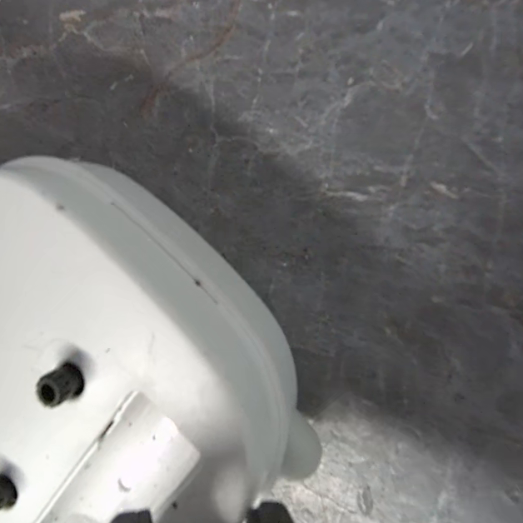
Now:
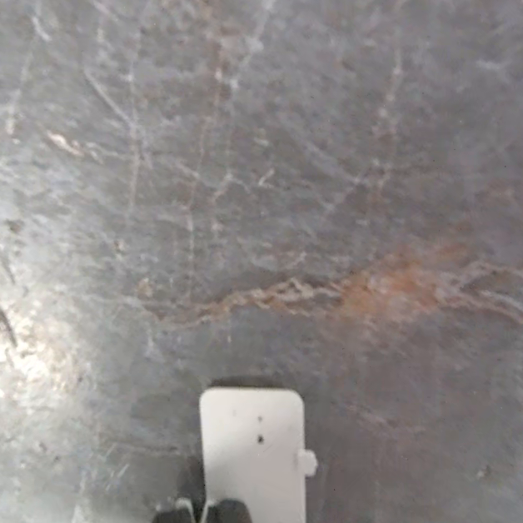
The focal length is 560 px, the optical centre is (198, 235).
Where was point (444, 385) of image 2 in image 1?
out of view
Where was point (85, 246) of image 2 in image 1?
[458, 266]
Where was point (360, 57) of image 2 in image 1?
out of view
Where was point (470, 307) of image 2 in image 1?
out of view
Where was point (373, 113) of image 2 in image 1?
out of view
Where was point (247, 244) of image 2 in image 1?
out of view
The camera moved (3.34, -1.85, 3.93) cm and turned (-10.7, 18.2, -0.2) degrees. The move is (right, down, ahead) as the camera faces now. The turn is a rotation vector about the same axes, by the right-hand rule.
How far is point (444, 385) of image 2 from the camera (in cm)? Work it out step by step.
Same point in image 1: out of view, so can't triangulate
Estimated depth ≈ 9.3 cm
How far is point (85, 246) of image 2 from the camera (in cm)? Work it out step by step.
Same point in image 1: (458, 266)
Lens distortion: small
Corrected for the turn = (458, 266) rotated by (10.7, -18.2, 0.2) degrees = (265, 163)
Parallax in x = 265 - 85 = 180 px
Pixels from centre = 265 - 198 = 67 px
Depth = (focal length * move right - pixels from centre * move ahead) / parallax = (560 * 3.34 - 67 * 3.93) / 180 = (1870.4 - 263.31) / 180 = 1607.09 / 180 = 8.9 cm
